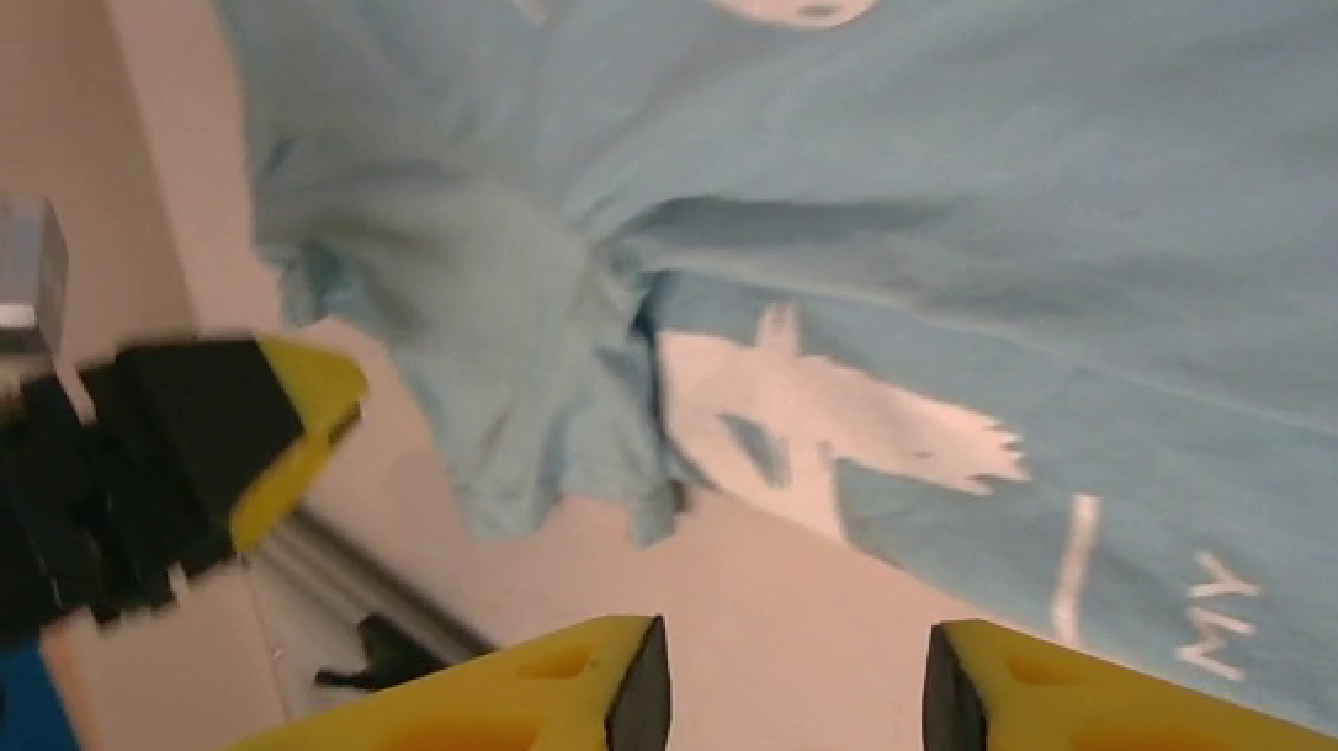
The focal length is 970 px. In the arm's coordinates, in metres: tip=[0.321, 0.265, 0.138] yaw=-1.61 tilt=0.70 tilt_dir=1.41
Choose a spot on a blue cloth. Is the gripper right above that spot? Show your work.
Blue cloth: at (1102, 82)
Spot straight below the gripper: (1218, 305)
Offset right in the picture ≈ -0.028 m
Offset up in the picture ≈ 0.038 m
Picture right, in the arm's axes = (cos(yaw), sin(yaw)) = (cos(-1.61), sin(-1.61)) = (-0.039, -0.999)
Picture up, in the arm's axes = (-sin(yaw), cos(yaw)) = (0.999, -0.039)
Move = offset right × picture right + offset up × picture up = -0.028 × (-0.039, -0.999) + 0.038 × (0.999, -0.039) = (0.039, 0.026) m
Goal = tip + move = (0.321, 0.265) + (0.039, 0.026) = (0.360, 0.291) m
Length of the move = √(0.039² + 0.026²) = 0.047 m
Lined up (within 0.02 m)? 0.047 ≥ 0.02, so no
